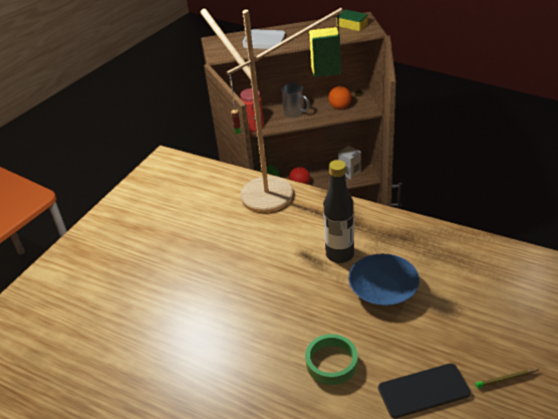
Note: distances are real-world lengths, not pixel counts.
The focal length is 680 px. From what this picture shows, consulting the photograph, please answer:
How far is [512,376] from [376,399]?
0.234 m

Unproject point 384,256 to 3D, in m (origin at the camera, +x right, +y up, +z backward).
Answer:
(0.214, -0.095, -1.365)

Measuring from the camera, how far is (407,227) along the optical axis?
146.1 centimetres

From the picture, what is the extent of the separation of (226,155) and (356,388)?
121.8cm

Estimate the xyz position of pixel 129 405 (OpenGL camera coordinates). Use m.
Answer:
(-0.258, -0.339, -1.174)

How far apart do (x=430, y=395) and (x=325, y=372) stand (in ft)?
0.586

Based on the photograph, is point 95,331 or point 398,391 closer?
point 398,391

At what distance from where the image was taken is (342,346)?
122.7 cm

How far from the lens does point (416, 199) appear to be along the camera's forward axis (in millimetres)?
2921

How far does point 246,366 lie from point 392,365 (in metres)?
0.261

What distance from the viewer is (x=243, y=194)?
156.9 cm

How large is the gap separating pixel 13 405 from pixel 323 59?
87.0cm

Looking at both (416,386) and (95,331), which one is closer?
(416,386)

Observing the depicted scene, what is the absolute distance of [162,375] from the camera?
1217 mm

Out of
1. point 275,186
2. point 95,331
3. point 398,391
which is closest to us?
point 398,391

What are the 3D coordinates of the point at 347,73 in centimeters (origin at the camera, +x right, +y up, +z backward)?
(24.8, 48.9, -243.3)

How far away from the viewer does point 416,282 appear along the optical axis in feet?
4.275

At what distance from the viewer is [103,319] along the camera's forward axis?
1.330 metres

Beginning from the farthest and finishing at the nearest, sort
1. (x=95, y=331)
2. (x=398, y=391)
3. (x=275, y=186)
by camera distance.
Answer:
(x=275, y=186) > (x=95, y=331) > (x=398, y=391)

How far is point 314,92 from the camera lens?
2.458m

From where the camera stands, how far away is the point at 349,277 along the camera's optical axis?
4.341 feet

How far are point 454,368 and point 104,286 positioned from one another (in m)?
0.709
